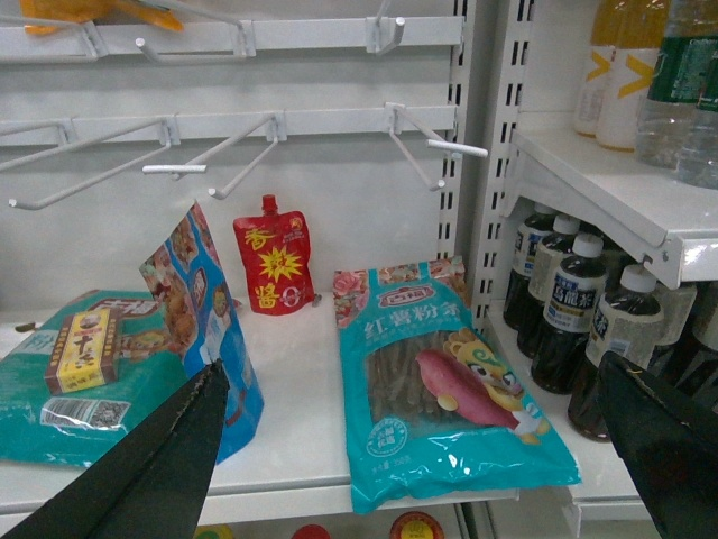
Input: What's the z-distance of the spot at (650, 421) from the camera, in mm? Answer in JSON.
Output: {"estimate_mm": 84}
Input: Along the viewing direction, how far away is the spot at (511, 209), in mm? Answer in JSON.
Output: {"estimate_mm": 644}
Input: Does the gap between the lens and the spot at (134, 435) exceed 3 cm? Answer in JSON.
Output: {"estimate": true}
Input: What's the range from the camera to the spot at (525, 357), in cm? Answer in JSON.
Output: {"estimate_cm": 65}
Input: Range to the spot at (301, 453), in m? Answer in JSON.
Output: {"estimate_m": 0.45}
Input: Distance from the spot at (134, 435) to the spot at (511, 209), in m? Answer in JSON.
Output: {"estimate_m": 0.63}
